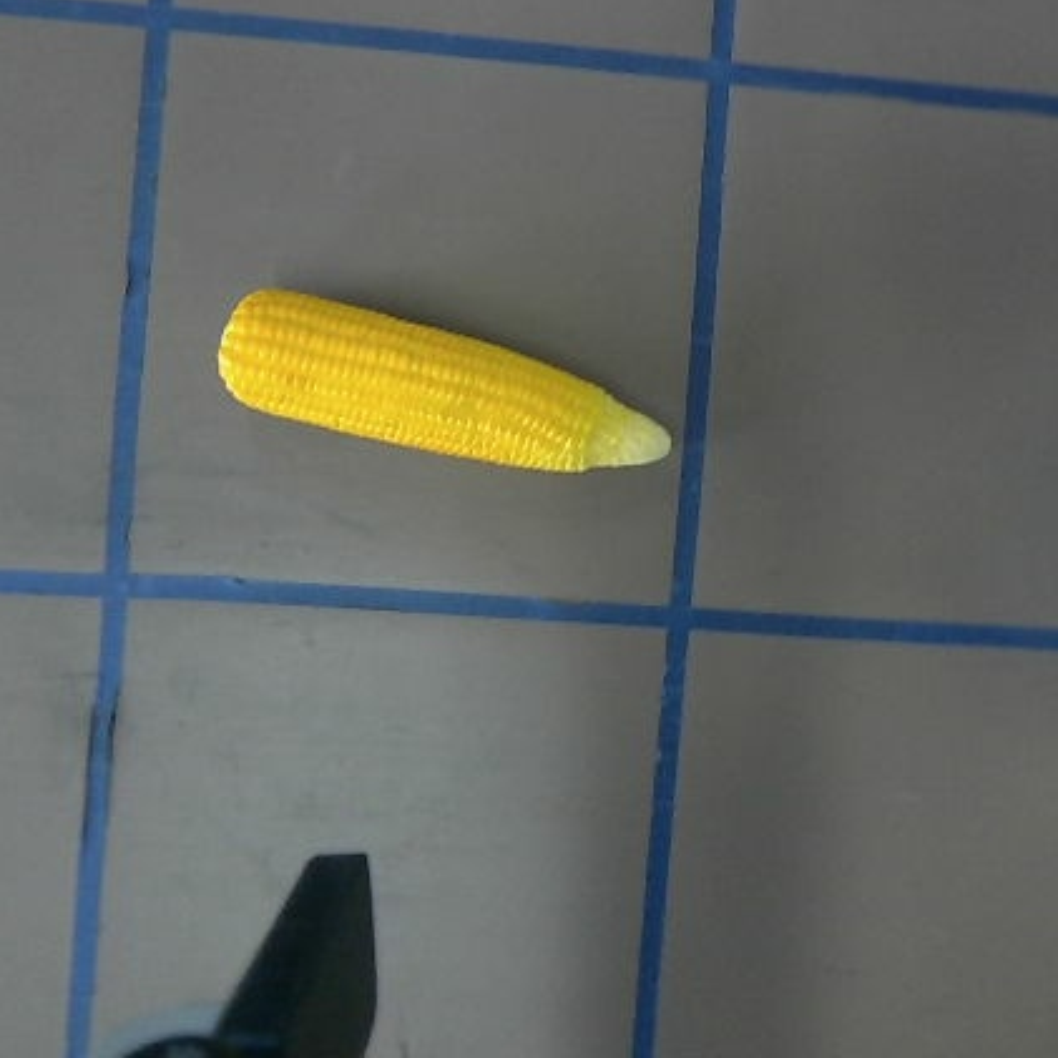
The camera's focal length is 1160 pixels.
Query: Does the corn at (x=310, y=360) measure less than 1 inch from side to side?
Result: nope
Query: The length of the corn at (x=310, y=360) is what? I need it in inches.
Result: 7.4
